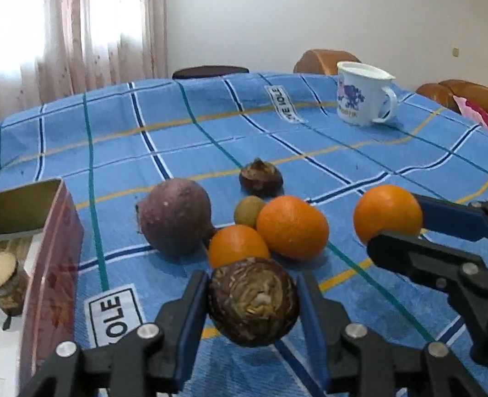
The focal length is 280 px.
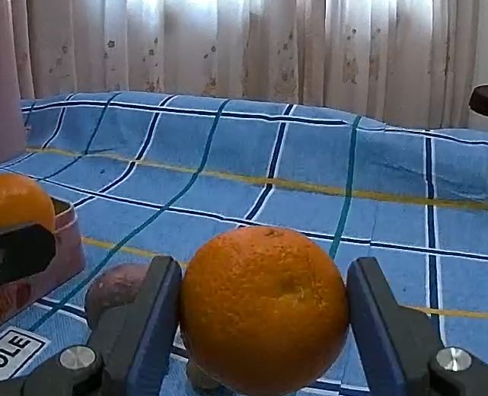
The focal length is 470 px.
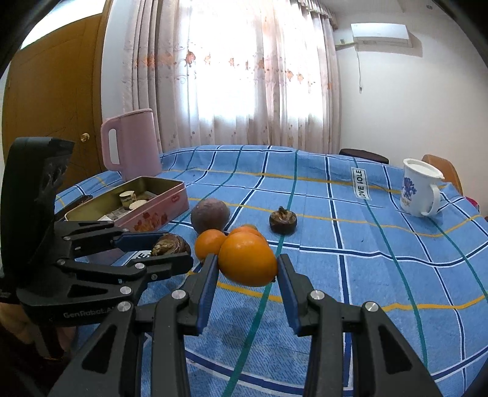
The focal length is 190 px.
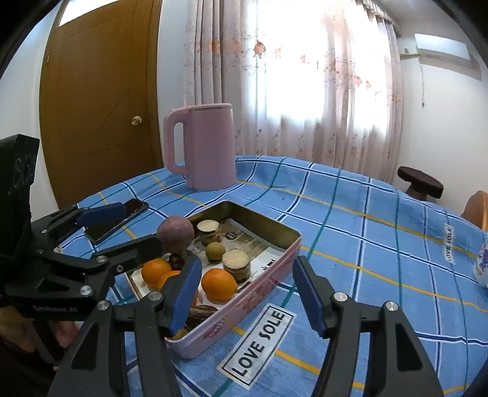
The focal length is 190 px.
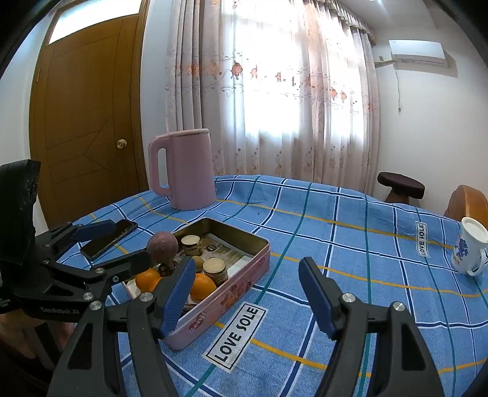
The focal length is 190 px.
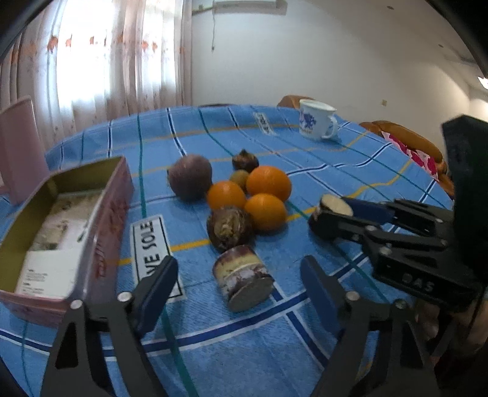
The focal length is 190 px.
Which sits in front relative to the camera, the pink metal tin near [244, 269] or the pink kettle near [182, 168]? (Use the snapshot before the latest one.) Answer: the pink metal tin
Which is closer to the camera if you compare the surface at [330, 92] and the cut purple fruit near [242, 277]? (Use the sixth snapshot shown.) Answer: the cut purple fruit near [242, 277]
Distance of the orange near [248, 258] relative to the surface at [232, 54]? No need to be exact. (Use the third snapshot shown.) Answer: 153 cm
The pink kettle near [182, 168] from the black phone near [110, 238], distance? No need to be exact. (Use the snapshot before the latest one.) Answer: 26 cm
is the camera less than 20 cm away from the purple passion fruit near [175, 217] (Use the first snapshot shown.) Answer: yep
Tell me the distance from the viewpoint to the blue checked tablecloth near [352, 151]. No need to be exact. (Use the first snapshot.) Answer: 34 cm
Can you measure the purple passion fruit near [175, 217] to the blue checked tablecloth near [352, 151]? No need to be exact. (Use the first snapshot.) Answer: 26 cm
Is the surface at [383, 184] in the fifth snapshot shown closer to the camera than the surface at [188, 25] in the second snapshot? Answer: nope
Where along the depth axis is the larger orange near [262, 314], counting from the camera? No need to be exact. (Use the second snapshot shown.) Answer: 11 cm
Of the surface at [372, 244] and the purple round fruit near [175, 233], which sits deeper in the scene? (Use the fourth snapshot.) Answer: the surface at [372, 244]
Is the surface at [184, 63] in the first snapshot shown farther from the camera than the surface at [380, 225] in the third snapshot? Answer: yep
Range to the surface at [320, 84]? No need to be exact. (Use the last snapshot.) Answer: 196 cm
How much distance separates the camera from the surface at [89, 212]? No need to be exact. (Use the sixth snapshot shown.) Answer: 18 cm
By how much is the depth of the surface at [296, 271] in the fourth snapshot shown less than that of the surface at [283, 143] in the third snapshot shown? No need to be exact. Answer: 156 cm
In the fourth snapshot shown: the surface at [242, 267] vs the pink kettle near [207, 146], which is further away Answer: the pink kettle near [207, 146]
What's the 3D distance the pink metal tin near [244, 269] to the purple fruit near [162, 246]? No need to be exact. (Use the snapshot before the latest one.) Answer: 12 cm
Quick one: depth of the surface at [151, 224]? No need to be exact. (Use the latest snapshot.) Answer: 17 cm
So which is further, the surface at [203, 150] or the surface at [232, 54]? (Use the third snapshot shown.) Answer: the surface at [232, 54]
